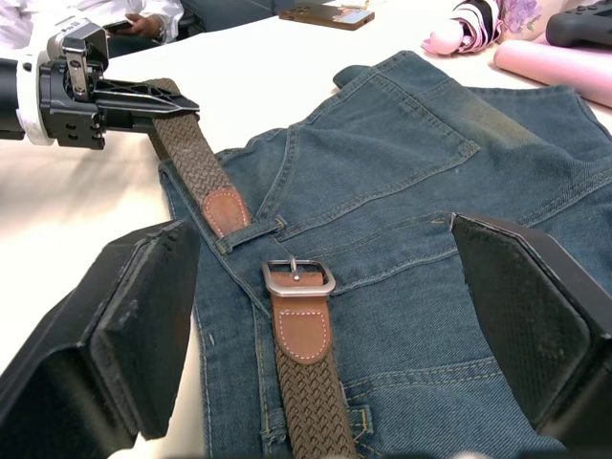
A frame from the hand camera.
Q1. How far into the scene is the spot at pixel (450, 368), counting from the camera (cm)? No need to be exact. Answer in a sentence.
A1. From the look of it, the spot at pixel (450, 368) is 20 centimetres from the camera.

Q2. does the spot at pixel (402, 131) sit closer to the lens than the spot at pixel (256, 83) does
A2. Yes.

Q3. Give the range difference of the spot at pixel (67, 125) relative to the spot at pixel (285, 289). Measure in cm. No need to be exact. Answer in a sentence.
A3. The spot at pixel (67, 125) is farther from the camera than the spot at pixel (285, 289) by 5 centimetres.

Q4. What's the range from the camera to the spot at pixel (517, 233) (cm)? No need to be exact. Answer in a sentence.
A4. The camera depth at the spot at pixel (517, 233) is 8 centimetres.

